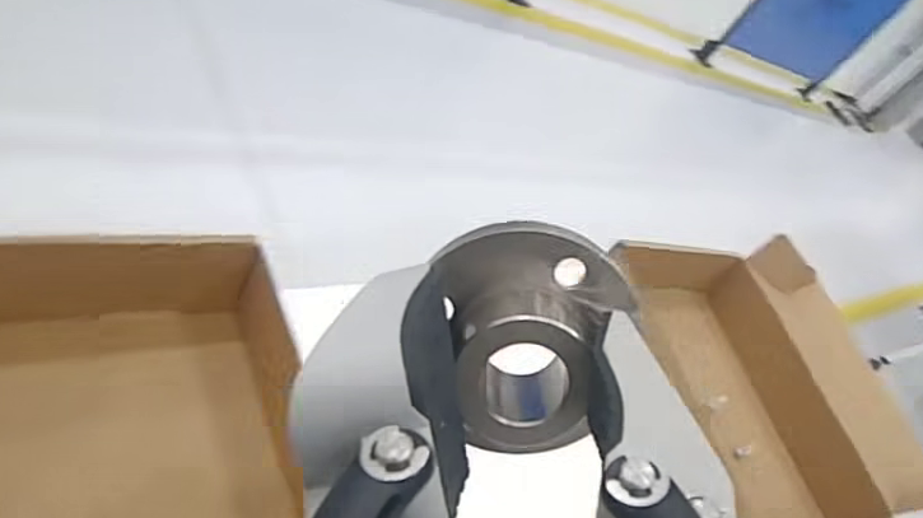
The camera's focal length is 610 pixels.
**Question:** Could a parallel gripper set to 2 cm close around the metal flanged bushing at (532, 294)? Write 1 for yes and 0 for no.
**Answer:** 0

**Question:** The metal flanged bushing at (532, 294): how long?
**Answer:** approximately 5.1 cm

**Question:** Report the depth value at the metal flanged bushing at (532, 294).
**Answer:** approximately 13.1 cm

